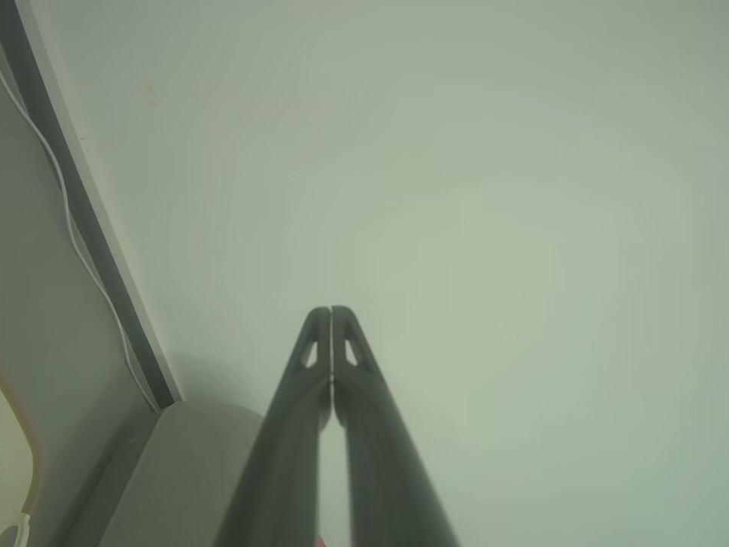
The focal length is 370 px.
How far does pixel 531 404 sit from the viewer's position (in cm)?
87.5

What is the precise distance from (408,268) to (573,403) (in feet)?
1.77

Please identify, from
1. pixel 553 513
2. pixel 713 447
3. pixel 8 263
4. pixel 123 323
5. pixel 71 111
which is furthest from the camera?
pixel 553 513

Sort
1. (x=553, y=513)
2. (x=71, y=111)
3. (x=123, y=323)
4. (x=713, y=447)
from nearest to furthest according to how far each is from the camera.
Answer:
1. (x=71, y=111)
2. (x=123, y=323)
3. (x=713, y=447)
4. (x=553, y=513)

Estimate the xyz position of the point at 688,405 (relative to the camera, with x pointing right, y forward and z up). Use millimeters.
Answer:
(766, 879, -312)

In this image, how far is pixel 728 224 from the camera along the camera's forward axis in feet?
2.20

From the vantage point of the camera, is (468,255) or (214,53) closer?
(214,53)

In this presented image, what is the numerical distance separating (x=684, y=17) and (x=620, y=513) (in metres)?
1.26

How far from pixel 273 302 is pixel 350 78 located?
16.83 inches

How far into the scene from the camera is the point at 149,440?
647mm

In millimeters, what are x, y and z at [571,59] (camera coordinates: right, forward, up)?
(295, 546, 305)

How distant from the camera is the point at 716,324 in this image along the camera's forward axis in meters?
0.77

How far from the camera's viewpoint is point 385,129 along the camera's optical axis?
0.59m

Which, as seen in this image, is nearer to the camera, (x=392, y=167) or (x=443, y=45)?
(x=443, y=45)

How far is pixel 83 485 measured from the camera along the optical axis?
23.74 inches

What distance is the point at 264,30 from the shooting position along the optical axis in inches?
20.52

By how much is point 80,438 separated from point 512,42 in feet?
3.14

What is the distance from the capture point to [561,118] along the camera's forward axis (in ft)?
1.91

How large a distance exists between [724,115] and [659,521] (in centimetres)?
119.6

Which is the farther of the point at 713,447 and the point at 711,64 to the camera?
the point at 713,447

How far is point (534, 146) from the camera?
0.60m

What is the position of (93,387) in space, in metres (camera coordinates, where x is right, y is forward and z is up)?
(-0.519, 0.656, -0.218)

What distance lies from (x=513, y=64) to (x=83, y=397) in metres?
0.91
